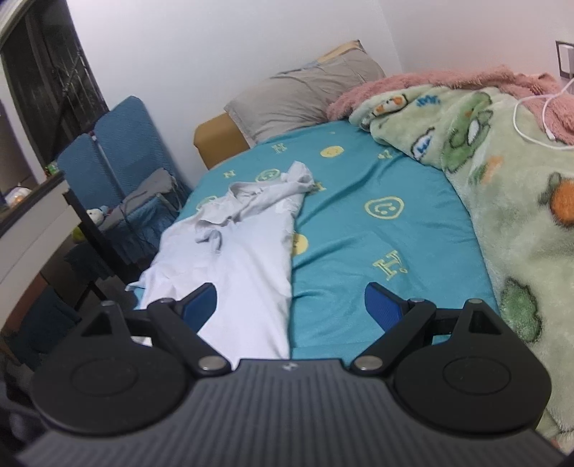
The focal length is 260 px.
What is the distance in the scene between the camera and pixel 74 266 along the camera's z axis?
1.104 m

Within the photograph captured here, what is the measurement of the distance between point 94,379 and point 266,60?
4.435ft

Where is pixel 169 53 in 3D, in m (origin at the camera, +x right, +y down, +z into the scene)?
(-0.615, -0.846, 1.063)

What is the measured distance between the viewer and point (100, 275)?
1.174 metres

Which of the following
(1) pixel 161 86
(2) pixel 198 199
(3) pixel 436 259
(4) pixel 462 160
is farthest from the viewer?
(1) pixel 161 86

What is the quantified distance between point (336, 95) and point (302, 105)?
150 mm

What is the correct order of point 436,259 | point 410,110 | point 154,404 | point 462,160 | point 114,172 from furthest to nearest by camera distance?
point 114,172, point 410,110, point 462,160, point 436,259, point 154,404

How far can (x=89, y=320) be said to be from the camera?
66 mm

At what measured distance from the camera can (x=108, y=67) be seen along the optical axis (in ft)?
3.452

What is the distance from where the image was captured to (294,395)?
0.046 metres

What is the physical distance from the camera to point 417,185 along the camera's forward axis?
0.492 m

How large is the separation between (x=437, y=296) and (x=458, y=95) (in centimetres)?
49.4

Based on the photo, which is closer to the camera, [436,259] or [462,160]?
[436,259]

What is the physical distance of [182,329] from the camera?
6.9cm

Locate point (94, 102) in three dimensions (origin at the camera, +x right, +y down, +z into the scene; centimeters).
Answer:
(-119.2, -71.8, 118.0)

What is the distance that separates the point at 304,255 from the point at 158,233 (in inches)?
36.29

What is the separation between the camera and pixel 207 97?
120.5cm

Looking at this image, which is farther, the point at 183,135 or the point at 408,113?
the point at 183,135

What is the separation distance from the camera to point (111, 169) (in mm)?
1307

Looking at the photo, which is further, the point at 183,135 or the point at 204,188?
the point at 183,135

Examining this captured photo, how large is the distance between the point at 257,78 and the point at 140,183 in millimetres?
871

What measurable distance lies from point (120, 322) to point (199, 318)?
42 mm

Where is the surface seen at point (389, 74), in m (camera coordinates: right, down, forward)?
(0.511, -0.754, 1.165)
